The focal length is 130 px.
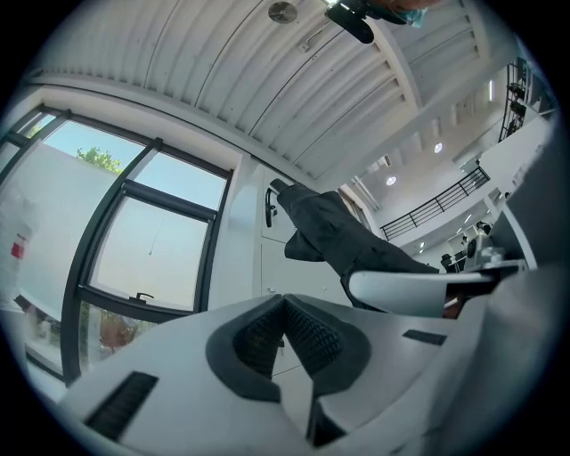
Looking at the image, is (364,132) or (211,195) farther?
(364,132)

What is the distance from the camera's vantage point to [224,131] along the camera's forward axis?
3.894 feet

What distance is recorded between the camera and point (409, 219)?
4.74m

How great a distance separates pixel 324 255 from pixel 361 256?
0.04 m

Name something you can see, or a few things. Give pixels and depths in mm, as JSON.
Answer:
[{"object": "umbrella", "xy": [342, 235], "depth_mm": 137}]

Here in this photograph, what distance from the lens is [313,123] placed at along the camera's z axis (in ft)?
4.42

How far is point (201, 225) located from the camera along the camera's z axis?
1.03m

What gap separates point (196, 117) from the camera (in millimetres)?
990

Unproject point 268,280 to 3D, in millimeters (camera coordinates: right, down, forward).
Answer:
(-52, 175, 415)

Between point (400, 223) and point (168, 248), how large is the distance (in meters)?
7.44

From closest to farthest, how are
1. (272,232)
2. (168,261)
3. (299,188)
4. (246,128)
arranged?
(299,188), (272,232), (168,261), (246,128)

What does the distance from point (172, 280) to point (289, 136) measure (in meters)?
1.85

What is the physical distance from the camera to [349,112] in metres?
1.21

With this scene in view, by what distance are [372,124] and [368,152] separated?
1.356 feet

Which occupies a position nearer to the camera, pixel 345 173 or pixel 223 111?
pixel 223 111

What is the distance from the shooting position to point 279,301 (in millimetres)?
96

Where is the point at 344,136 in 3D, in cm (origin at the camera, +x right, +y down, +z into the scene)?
(78.0, -118.3, 148.3)

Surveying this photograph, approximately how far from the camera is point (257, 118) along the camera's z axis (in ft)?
4.14
